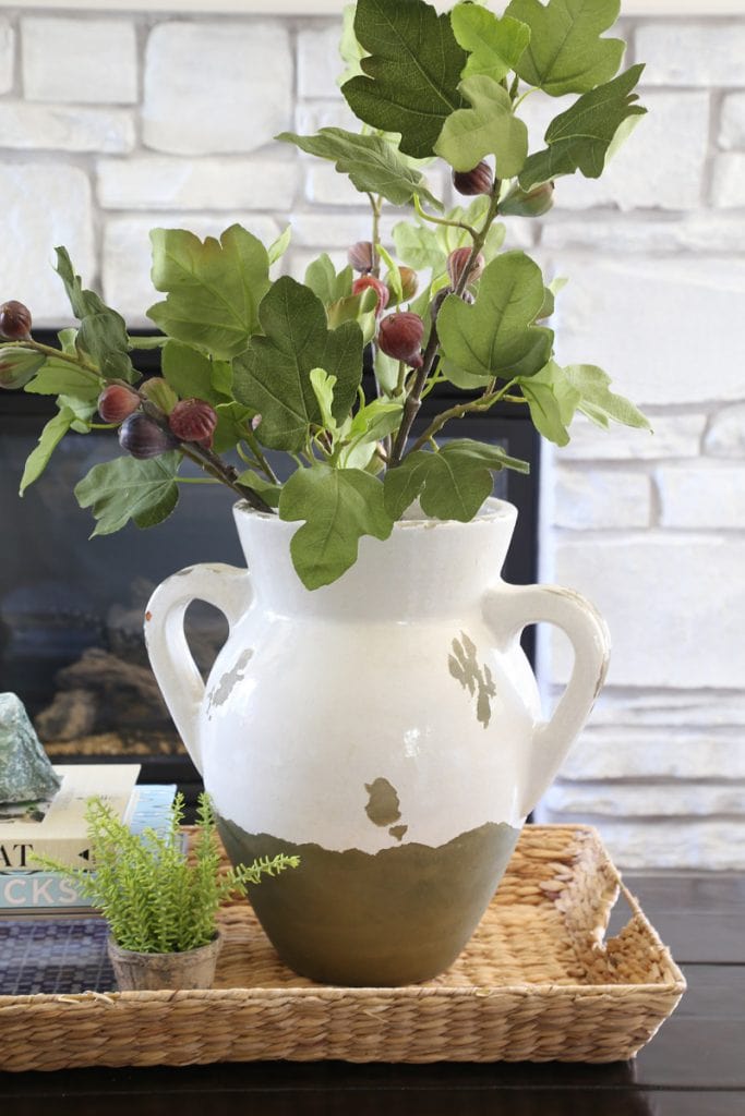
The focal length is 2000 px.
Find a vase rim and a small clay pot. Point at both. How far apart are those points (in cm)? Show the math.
Vase rim: at (422, 521), depth: about 140.8 cm
Small clay pot: at (165, 968), depth: about 139.1 cm
Offset across the image: about 36.0 cm
Depth offset = 140.8 - 139.1 = 1.7 cm
Distance = sqrt(offset across the image^2 + depth offset^2) = sqrt(36.0^2 + 1.7^2) = 36.0 cm
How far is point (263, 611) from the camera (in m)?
1.46
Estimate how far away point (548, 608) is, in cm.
145.6
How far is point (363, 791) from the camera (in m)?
1.38
